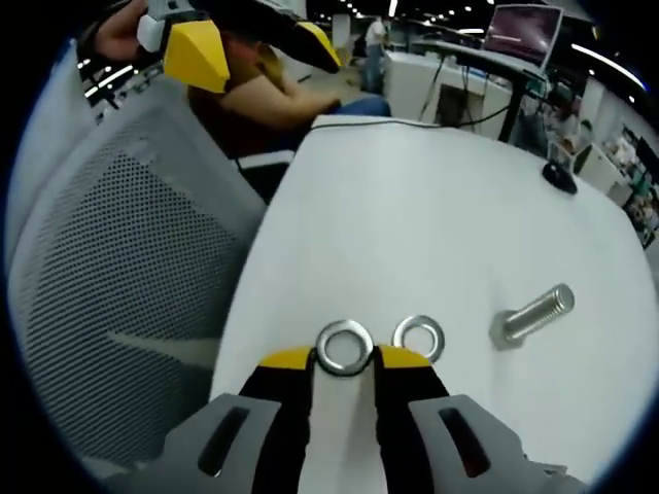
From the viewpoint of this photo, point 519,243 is 6.5 inches away.
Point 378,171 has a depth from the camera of 9.0 inches.
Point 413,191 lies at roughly 8.2 inches from the camera.
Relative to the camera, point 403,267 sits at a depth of 6.3 inches.
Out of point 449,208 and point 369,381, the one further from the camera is point 449,208.
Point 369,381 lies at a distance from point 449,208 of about 6.7 inches.
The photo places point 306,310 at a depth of 5.7 inches.
